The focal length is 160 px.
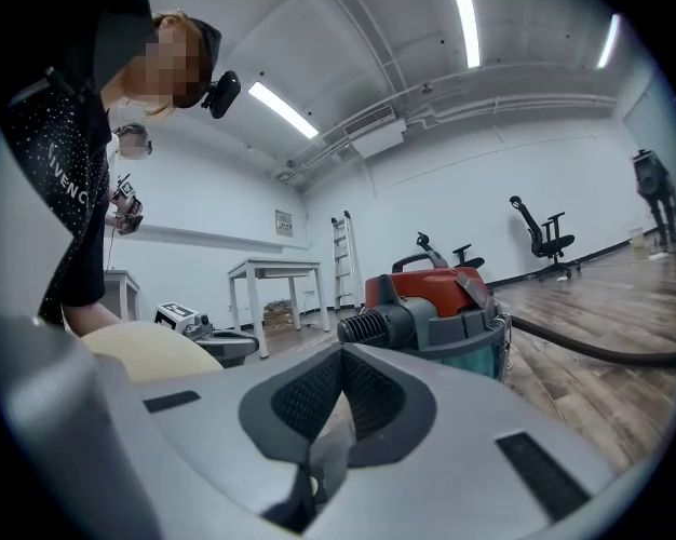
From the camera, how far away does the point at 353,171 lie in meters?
3.390

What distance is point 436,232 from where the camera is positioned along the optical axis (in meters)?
2.491

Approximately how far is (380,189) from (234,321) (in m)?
3.319

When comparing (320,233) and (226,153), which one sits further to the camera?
(320,233)

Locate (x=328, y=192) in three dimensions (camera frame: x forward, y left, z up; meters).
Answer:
(3.784, 0.231, 1.900)

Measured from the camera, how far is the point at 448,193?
2.352 metres

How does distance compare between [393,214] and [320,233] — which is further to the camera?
[320,233]

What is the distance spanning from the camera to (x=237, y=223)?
8.465ft

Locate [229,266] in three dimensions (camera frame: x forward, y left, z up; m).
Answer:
(2.476, 1.832, 0.060)

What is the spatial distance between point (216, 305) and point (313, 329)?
1608 millimetres

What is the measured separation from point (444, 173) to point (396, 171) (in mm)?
923

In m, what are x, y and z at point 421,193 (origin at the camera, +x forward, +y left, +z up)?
(2.616, -1.524, 1.393)

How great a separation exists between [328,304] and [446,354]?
3.540 meters

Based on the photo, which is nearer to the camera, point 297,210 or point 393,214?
point 393,214

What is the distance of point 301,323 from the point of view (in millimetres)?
2545

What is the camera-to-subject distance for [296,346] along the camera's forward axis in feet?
4.666

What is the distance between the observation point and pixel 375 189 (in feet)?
10.229

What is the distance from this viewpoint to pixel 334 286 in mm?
3348

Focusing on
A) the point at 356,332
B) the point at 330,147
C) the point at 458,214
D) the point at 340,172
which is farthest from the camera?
the point at 340,172

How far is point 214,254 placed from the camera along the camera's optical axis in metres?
2.289

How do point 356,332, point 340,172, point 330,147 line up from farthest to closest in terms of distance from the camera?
point 340,172 > point 330,147 > point 356,332

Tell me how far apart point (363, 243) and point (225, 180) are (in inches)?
114.82

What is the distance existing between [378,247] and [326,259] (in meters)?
1.258
